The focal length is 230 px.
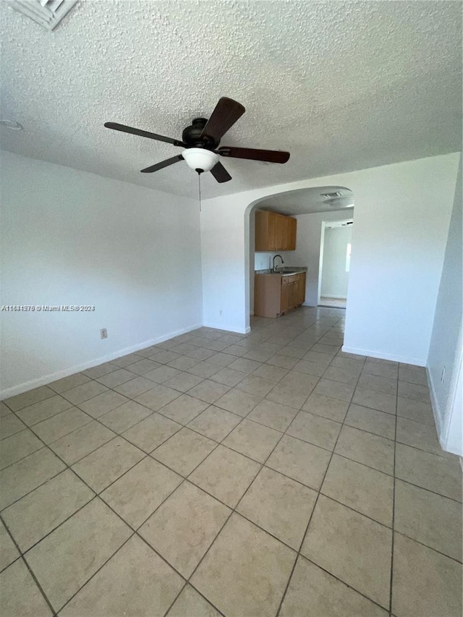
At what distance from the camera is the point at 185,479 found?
4.68 ft

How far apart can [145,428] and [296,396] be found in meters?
1.38

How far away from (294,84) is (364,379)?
2.62m

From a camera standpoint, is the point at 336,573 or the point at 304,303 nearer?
the point at 336,573

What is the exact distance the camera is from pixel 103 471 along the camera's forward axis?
1.49 metres

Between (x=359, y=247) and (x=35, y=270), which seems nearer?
(x=35, y=270)

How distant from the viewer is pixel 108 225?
289 centimetres

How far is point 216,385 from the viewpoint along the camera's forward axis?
248 cm

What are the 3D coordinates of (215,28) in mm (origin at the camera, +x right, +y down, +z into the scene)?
(-69, -1239, 1028)

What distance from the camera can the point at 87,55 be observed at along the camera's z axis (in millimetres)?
1154

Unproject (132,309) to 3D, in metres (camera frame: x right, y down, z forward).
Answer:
(-1.41, 0.01, 3.29)

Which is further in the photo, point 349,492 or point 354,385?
point 354,385

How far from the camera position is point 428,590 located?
931 mm

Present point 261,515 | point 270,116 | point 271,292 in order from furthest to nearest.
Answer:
point 271,292
point 270,116
point 261,515

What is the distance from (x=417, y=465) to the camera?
4.93 feet

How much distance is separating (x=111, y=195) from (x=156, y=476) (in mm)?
3015

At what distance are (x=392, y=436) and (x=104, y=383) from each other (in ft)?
8.91

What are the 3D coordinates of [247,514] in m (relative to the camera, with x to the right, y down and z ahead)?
(0.09, 1.09, 1.22)

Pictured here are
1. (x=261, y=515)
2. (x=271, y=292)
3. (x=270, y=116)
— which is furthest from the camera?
(x=271, y=292)

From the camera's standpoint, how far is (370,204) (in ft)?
9.16

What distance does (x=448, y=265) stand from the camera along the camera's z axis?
2258mm

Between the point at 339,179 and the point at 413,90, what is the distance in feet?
5.00

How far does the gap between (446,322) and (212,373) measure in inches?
90.5
